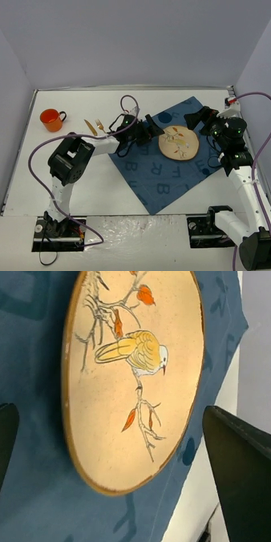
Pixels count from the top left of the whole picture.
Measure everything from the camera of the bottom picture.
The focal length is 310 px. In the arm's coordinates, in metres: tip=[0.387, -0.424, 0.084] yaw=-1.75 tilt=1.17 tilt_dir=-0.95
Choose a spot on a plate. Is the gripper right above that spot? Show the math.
Plate: pixel (133, 358)
Where the gripper would land: (63, 402)
Error right in the picture ≈ 0.092 m
Error up in the picture ≈ 0.014 m
Picture right, in the arm's axes = (cos(yaw), sin(yaw)) = (cos(-1.75), sin(-1.75)) = (-0.178, -0.984)
Picture up, in the arm's axes = (-sin(yaw), cos(yaw)) = (0.984, -0.178)
Move = error right × picture right + error up × picture up = 0.092 × (-0.178, -0.984) + 0.014 × (0.984, -0.178) = (-0.003, -0.093) m
New position = tip + move = (0.387, -0.424) + (-0.003, -0.093) = (0.384, -0.517) m
Length of the move = √((-0.003)² + (-0.093)²) = 0.093 m
Lined up (within 0.02 m)? 0.093 ≥ 0.02, so no
